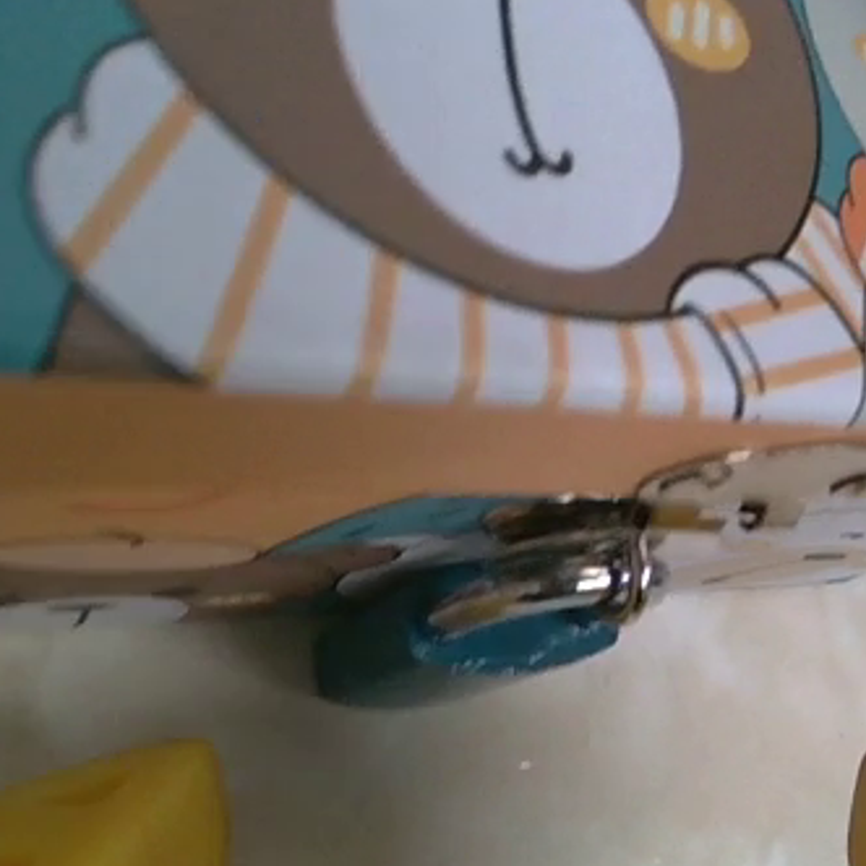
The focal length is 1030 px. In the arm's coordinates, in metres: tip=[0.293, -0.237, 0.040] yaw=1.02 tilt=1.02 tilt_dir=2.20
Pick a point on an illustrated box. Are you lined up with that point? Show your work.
Illustrated box: pixel (499, 79)
Spot straight below the gripper: (412, 818)
Offset right in the picture: about -0.032 m (measured in the arm's xy plane; from this camera angle, the point appears right of the landing spot)
Offset up in the picture: about 0.032 m
Picture right, in the arm's axes = (cos(yaw), sin(yaw)) = (cos(1.02), sin(1.02)) = (0.523, 0.852)
Picture up, in the arm's axes = (-sin(yaw), cos(yaw)) = (-0.852, 0.523)
Move = offset right * picture right + offset up * picture up = -0.032 * (0.523, 0.852) + 0.032 * (-0.852, 0.523) = (-0.044, -0.011) m
Target = tip + move = (0.293, -0.237) + (-0.044, -0.011) = (0.249, -0.248) m
Length of the move = sqrt((-0.044)^2 + (-0.011)^2) = 0.045 m
Lined up (within 0.02 m)? 0.045 >= 0.02, so no
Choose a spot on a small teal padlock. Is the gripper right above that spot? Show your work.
Small teal padlock: pixel (423, 640)
Spot straight below the gripper: (412, 818)
Offset right in the picture: about -0.012 m
Offset up in the picture: about 0.014 m
Picture right, in the arm's axes = (cos(yaw), sin(yaw)) = (cos(1.02), sin(1.02)) = (0.523, 0.852)
Picture up, in the arm's axes = (-sin(yaw), cos(yaw)) = (-0.852, 0.523)
Move = offset right * picture right + offset up * picture up = -0.012 * (0.523, 0.852) + 0.014 * (-0.852, 0.523) = (-0.018, -0.003) m
Target = tip + move = (0.293, -0.237) + (-0.018, -0.003) = (0.275, -0.240) m
Length of the move = sqrt((-0.018)^2 + (-0.003)^2) = 0.018 m
Lined up (within 0.02 m)? 0.018 < 0.02, so yes
